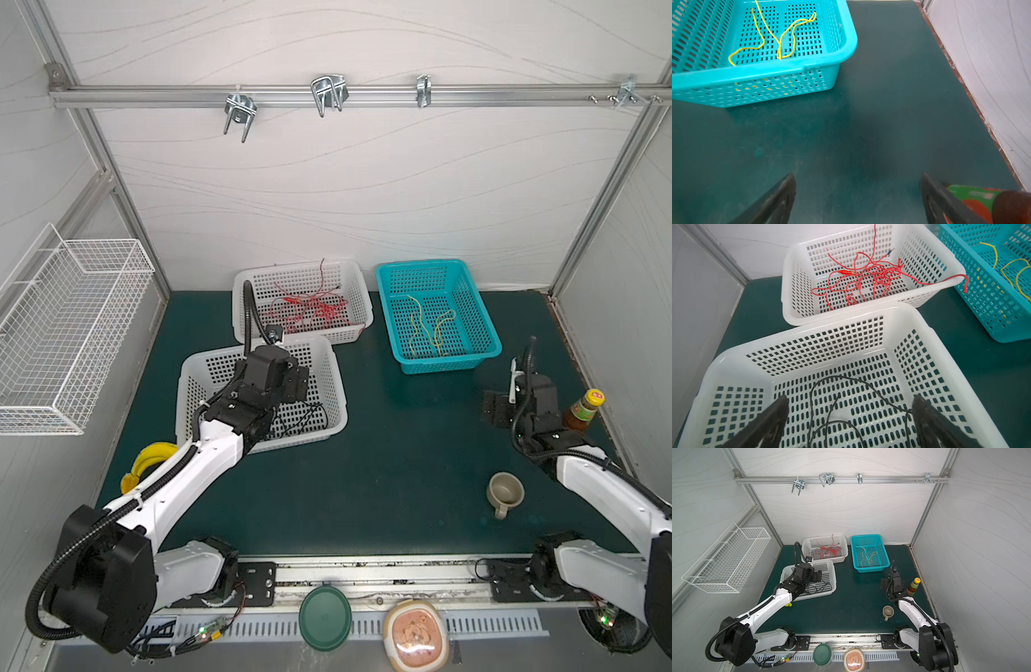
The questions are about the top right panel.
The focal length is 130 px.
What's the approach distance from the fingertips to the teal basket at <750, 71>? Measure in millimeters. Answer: 60
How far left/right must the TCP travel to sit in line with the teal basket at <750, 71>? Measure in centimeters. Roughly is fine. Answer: left 10
